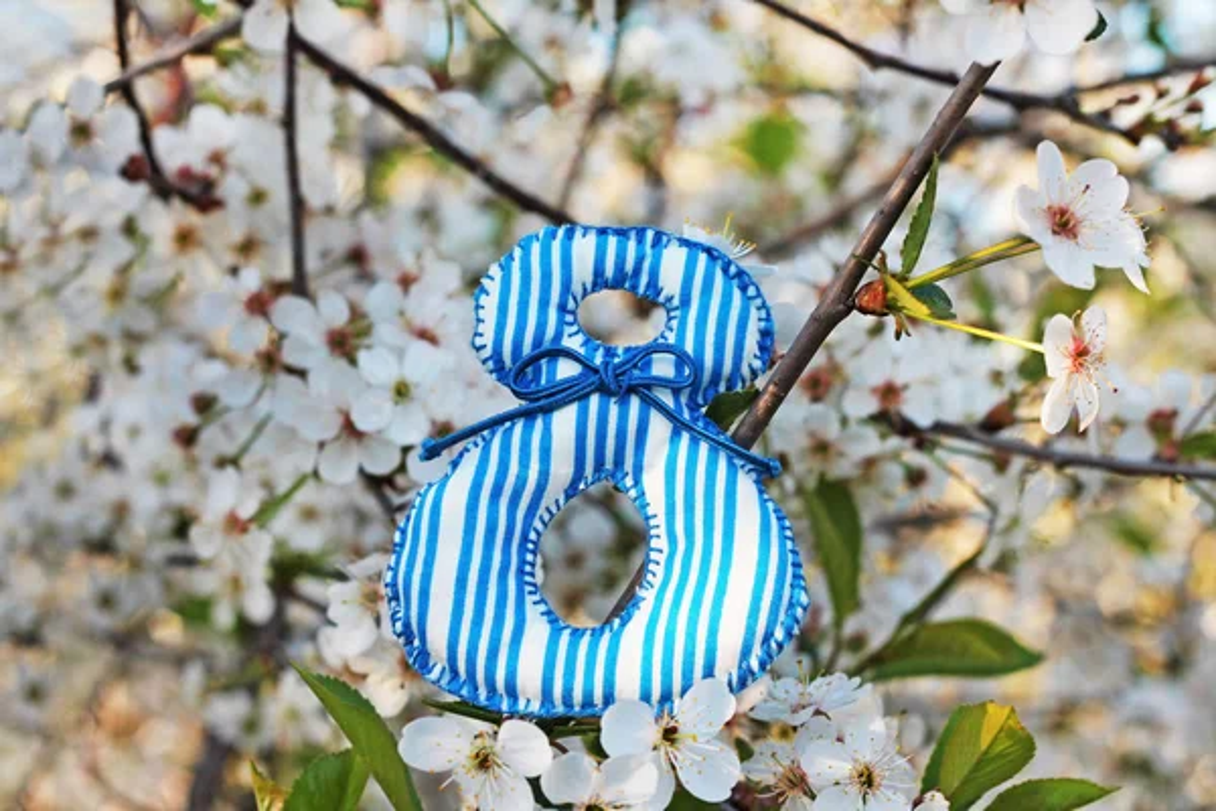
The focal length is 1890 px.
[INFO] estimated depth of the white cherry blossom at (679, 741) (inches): 12.8
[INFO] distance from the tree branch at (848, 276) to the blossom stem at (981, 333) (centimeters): 2.6
